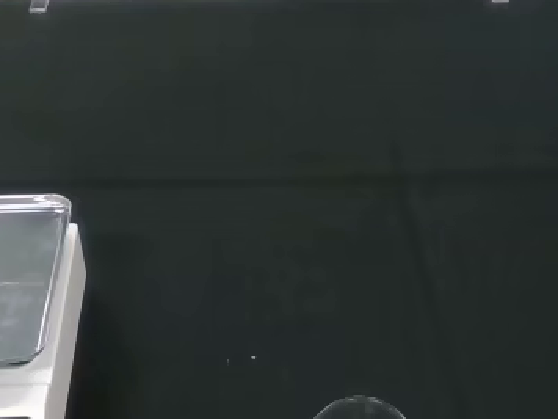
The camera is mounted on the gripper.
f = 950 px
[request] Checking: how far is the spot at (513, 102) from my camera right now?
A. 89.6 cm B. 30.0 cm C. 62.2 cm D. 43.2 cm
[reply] A
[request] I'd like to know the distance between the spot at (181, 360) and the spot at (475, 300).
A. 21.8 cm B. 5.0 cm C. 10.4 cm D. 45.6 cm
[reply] A
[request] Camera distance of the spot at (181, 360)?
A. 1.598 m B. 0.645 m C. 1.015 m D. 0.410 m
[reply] B
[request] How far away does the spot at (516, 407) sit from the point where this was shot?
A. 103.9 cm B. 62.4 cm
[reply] B
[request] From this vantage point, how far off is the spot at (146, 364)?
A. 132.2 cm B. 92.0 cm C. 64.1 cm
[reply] C
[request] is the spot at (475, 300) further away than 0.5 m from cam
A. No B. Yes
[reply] B
